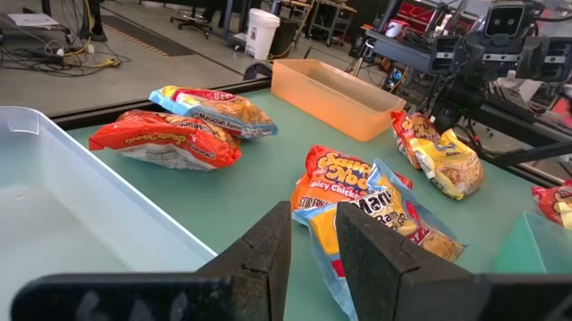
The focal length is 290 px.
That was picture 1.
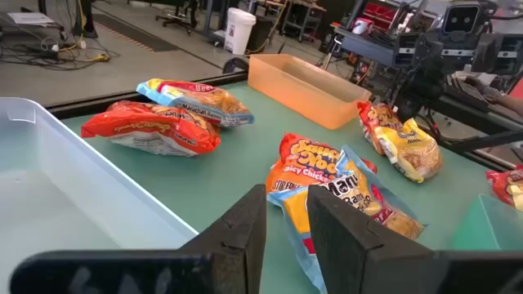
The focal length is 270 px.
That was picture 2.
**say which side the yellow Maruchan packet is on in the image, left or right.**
right

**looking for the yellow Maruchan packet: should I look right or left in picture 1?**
right

